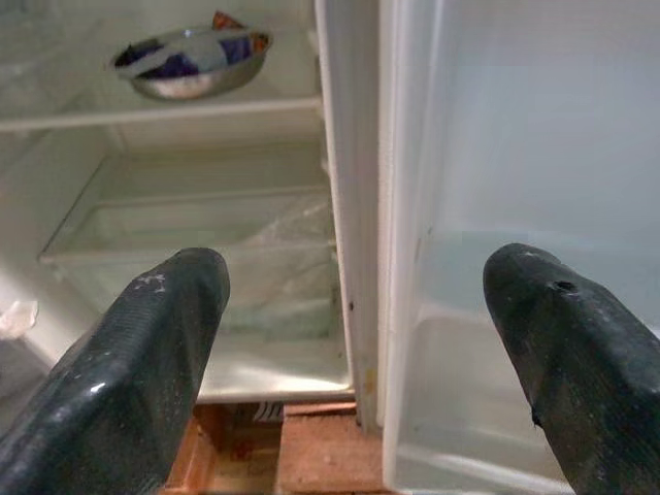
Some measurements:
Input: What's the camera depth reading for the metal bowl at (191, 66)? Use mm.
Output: ~401 mm
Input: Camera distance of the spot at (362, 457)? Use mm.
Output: ~604 mm
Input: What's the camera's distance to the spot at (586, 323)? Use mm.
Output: ~66 mm
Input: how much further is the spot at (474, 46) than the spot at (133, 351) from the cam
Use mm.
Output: ~128 mm
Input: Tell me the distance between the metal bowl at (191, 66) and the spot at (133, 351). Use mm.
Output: ~405 mm
